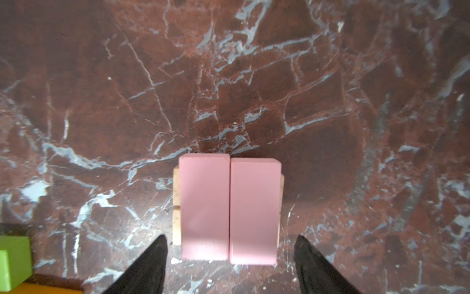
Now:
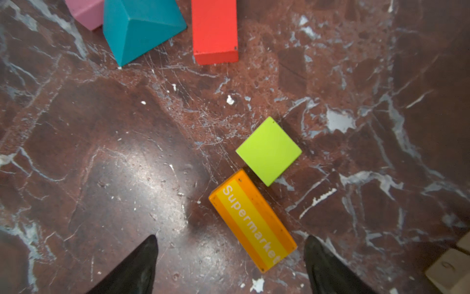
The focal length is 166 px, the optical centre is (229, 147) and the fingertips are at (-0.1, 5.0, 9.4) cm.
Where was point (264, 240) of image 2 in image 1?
out of view
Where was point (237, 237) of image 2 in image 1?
out of view
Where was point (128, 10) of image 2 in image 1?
out of view
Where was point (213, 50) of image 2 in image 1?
out of view
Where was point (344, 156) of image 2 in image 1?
[61, 209]
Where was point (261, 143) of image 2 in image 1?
out of view
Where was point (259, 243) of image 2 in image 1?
out of view
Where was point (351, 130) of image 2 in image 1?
[48, 188]
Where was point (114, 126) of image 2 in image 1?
out of view
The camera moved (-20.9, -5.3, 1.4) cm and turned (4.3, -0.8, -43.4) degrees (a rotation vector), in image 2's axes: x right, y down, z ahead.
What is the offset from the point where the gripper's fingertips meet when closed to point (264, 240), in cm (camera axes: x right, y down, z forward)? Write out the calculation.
Same point in image 1: out of view, so can't triangulate
Estimated depth ≈ 10.7 cm
Right of the camera ≈ 2.3 cm
Down from the camera ≈ 5.6 cm
From the fingertips = (right, down, depth) − fingertips = (2.3, 5.6, 10.7) − (-0.1, 5.0, 9.4) = (2.4, 0.6, 1.3) cm
Between the fingers? maybe
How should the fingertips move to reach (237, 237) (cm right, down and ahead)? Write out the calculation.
Same point in image 1: out of view, so can't triangulate
Estimated depth ≈ 10.8 cm
Right of the camera ≈ 0.5 cm
Down from the camera ≈ 5.5 cm
From the fingertips = (right, down, depth) − fingertips = (0.5, 5.5, 10.8) − (-0.1, 5.0, 9.4) = (0.6, 0.5, 1.4) cm
Between the fingers? maybe
